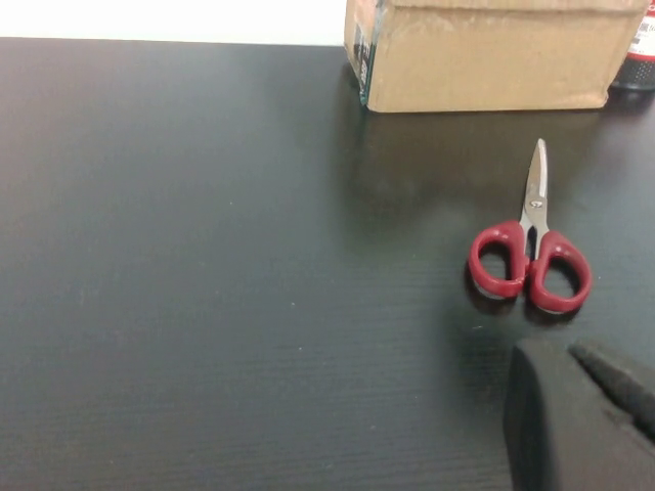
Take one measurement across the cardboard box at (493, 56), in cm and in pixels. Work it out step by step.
True size ≈ 21.3 cm
Edge pixels: (348, 56), (624, 56)
Size in the image = 624 - 348 = 276 px
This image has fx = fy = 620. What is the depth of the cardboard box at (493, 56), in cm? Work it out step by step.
Distance from the camera = focal length · true size / size in the image = 620 · 21.3 / 276 = 47.8 cm
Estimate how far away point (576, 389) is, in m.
0.090
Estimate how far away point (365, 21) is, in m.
0.460
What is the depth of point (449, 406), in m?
0.275
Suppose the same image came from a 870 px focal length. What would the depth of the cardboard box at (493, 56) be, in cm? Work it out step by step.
Distance from the camera = focal length · true size / size in the image = 870 · 21.3 / 276 = 67.1 cm
